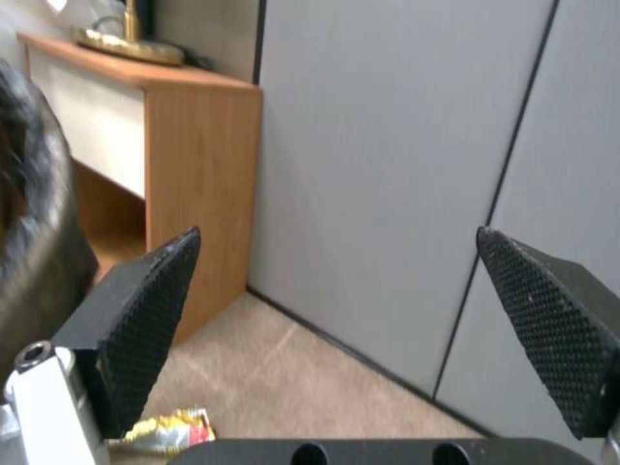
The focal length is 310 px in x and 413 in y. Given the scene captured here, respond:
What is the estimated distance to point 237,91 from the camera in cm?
67.7

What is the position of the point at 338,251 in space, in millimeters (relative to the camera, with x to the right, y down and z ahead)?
(64, 36, 737)

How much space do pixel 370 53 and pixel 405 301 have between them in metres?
0.387

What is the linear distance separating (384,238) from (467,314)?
19.5 centimetres

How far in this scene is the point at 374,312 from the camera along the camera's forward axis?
72.4 centimetres

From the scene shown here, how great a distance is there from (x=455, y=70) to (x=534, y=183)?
7.39 inches

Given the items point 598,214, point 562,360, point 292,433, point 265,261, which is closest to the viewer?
point 562,360

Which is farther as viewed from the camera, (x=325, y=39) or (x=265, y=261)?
(x=265, y=261)

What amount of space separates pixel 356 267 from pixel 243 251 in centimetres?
32.4

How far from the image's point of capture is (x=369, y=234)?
68.4cm

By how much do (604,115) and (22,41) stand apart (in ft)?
3.363

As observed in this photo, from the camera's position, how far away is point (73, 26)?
0.705 m

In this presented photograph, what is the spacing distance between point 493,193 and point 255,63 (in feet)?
1.789

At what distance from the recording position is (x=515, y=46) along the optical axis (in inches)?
18.91

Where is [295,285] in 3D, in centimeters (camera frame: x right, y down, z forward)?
(-4.0, 10.7, 82.7)

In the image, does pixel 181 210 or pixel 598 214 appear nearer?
pixel 598 214

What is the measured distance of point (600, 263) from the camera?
0.487m

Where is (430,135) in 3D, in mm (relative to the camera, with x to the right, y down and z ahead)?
(216, -130, 568)

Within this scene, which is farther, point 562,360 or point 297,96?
point 297,96

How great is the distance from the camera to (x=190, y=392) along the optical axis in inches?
25.18

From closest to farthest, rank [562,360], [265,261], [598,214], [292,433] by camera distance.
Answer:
[562,360], [598,214], [292,433], [265,261]

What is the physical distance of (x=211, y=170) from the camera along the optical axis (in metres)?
0.682

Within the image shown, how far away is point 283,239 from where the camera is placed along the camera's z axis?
2.666 ft
